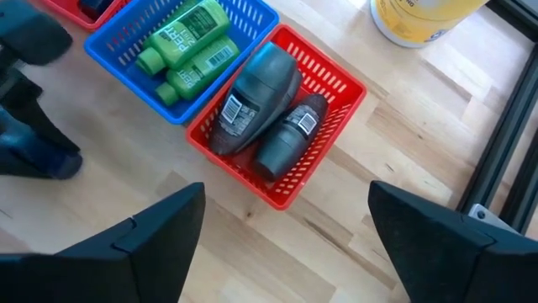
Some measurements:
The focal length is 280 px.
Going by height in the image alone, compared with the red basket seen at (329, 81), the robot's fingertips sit lower.
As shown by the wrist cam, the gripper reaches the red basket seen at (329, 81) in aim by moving up.
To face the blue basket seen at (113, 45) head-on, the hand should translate 6.3 in to the left and 2.3 in up.
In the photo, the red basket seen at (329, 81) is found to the right of the gripper.
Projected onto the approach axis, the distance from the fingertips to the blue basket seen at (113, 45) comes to 7.3 in.
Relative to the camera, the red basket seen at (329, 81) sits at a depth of 11.6 in.
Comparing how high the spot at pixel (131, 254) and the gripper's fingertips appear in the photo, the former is lower.
